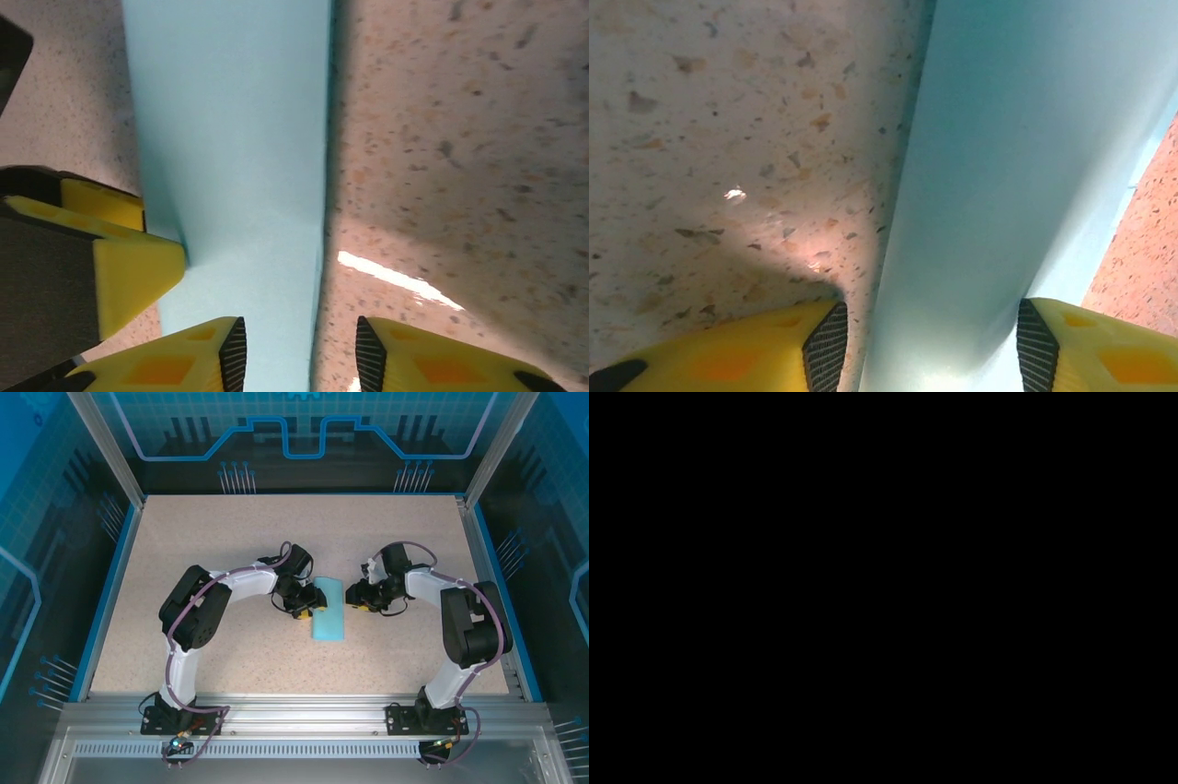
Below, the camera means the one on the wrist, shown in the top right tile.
Estimate how far the paper seen at (1047, 111) sits to the left or right of the gripper tips.
=> Right: 2.0cm.
Looking at this photo, what's the depth of the paper seen at (1047, 111)?
=> 7.4cm.
